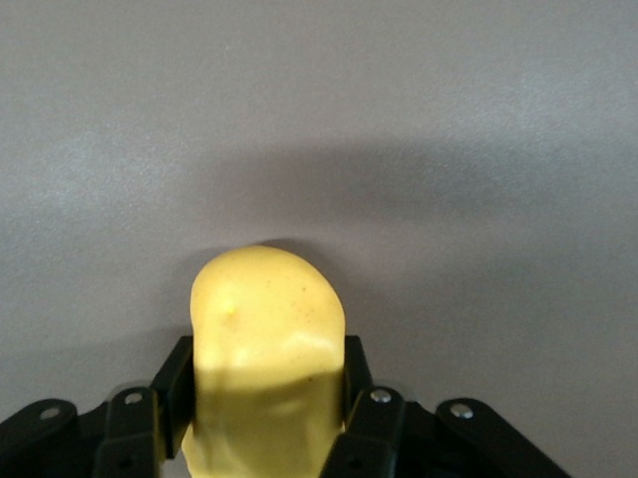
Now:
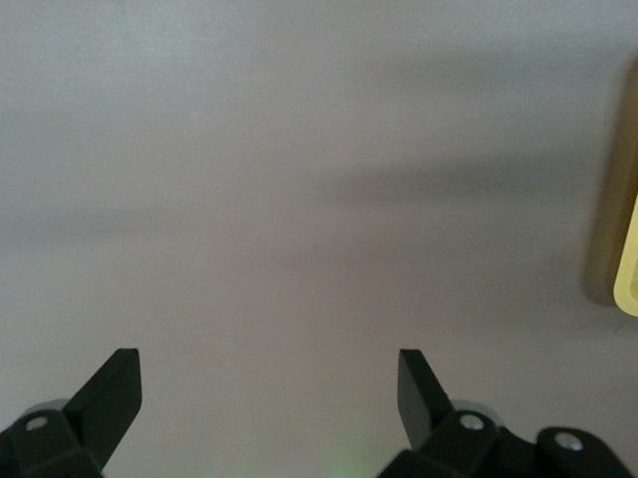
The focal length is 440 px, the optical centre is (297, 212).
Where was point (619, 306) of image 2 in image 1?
out of view
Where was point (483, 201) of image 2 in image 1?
out of view
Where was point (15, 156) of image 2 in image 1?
out of view
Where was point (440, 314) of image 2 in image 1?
out of view
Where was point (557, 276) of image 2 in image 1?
out of view
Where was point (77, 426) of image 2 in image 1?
on the gripper
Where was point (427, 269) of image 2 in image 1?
out of view
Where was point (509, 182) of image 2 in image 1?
out of view
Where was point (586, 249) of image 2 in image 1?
out of view
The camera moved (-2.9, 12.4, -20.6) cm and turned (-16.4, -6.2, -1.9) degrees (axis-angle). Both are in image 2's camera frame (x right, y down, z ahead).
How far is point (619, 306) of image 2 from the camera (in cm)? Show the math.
Same point in image 1: out of view, so can't triangulate
Estimated depth ~ 41.6 cm
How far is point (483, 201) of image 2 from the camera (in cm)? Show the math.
Same point in image 1: out of view, so can't triangulate
Estimated depth ~ 41.0 cm
